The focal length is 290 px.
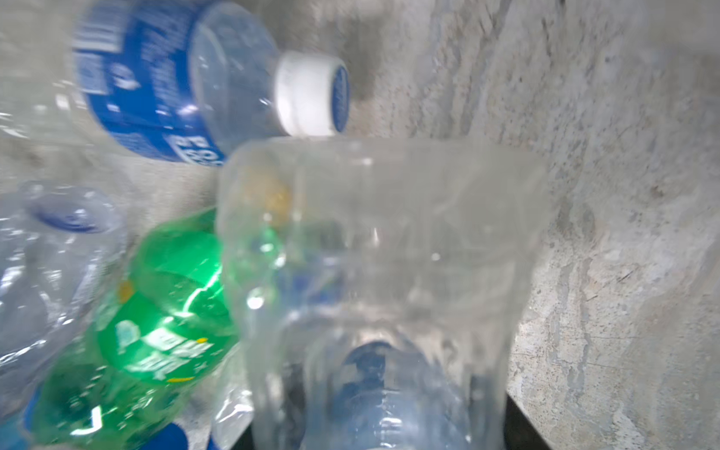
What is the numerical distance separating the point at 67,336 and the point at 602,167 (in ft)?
0.99

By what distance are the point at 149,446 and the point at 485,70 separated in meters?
0.25

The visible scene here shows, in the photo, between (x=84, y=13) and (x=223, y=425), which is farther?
(x=223, y=425)

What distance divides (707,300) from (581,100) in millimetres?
110

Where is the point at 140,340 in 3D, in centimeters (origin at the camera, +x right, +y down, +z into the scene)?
(-8.3, 4.1, 12.2)

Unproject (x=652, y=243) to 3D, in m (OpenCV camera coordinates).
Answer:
(0.142, 0.009, 0.128)

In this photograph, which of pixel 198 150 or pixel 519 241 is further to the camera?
pixel 519 241

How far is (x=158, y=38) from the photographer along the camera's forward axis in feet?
0.33

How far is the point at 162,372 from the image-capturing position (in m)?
0.13

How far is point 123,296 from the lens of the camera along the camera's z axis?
0.12 metres

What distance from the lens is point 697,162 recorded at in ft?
0.39

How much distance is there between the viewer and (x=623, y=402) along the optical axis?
0.467 feet

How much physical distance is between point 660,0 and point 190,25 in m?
0.19

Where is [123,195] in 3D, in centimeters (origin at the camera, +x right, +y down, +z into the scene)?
(-14.1, -1.7, 19.0)

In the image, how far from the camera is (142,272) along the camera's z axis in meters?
0.12

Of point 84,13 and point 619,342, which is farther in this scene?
point 619,342

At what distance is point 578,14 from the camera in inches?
4.78

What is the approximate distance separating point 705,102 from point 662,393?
0.439ft

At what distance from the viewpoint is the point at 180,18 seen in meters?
0.10

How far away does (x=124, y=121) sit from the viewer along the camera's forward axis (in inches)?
4.49
